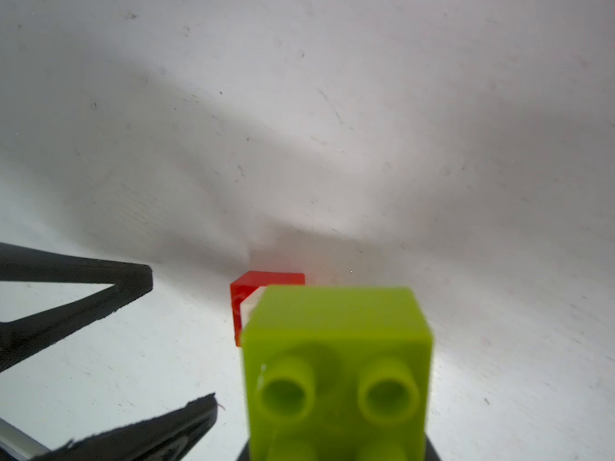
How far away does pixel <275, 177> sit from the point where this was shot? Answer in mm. I'd say 145 mm.
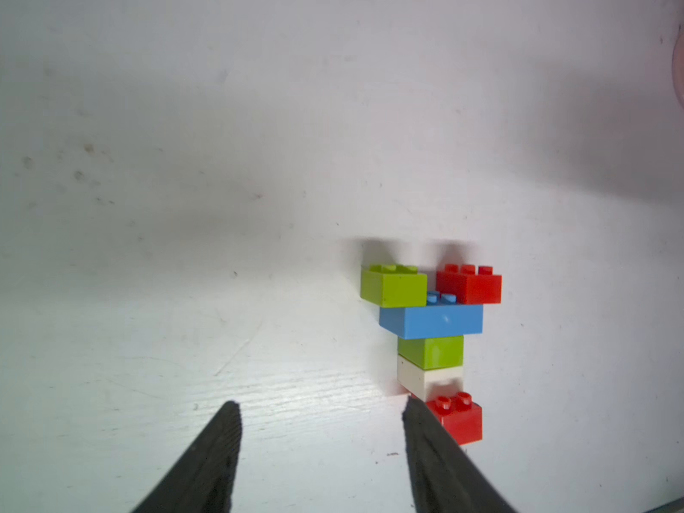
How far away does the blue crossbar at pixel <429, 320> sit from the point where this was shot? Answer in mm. I'd say 184 mm.
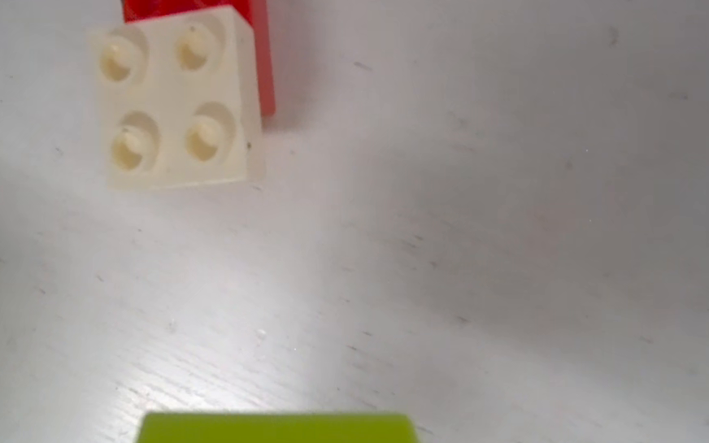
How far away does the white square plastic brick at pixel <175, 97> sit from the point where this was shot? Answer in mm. I'd say 110 mm.
